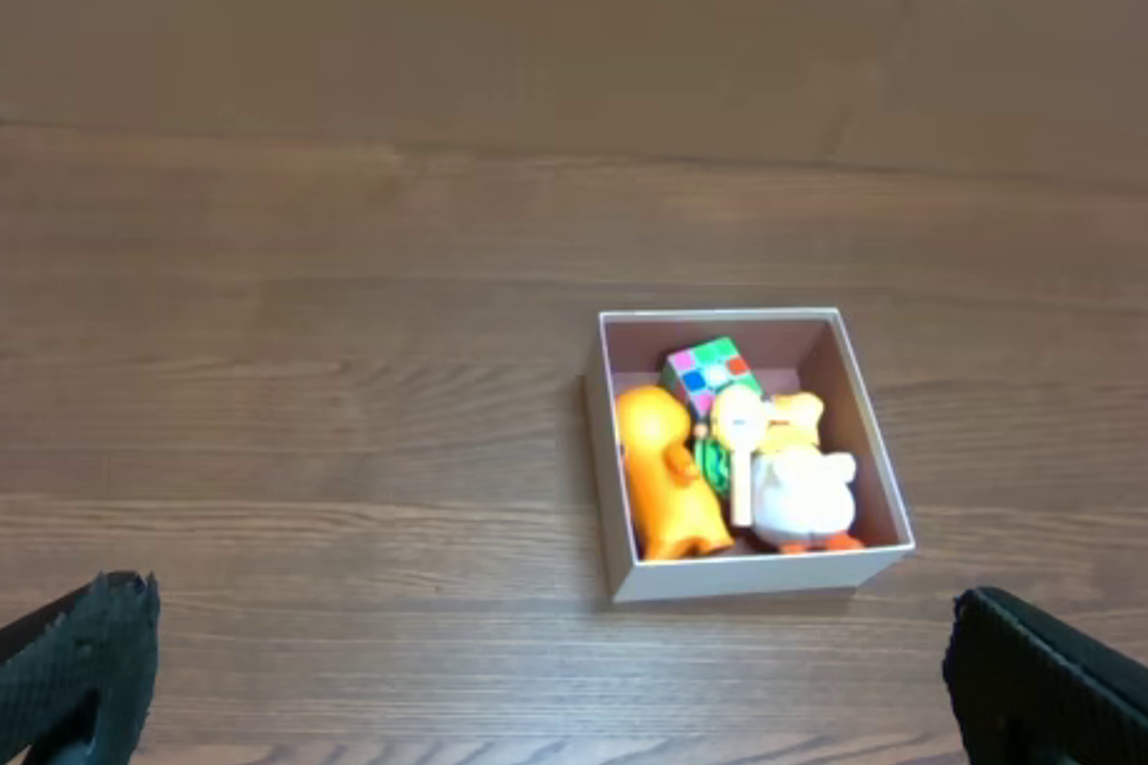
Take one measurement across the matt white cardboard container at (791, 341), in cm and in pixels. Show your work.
Physical size ~ 20.6 cm
Opposite edges: (739, 310), (759, 590)
Apparent size = sqrt((759 - 739)**2 + (590 - 310)**2) = 281 px
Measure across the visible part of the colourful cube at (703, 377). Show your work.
Physical size ~ 6.1 cm
Opposite edges: (672, 393), (740, 360)
Apparent size = sqrt((740 - 672)**2 + (393 - 360)**2) = 76 px
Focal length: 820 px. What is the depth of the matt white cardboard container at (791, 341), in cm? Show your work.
Depth = focal length * physical size / apparent size = 820 * 20.6 / 281 = 60.1 cm
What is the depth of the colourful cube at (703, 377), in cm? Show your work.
Depth = focal length * physical size / apparent size = 820 * 6.1 / 76 = 65.8 cm
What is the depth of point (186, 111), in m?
0.76
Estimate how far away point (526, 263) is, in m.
0.74
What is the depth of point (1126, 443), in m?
0.70
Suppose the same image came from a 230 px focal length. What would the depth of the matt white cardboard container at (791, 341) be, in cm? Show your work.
Depth = focal length * physical size / apparent size = 230 * 20.6 / 281 = 16.9 cm
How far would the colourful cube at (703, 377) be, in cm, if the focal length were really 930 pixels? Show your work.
Depth = focal length * physical size / apparent size = 930 * 6.1 / 76 = 74.6 cm
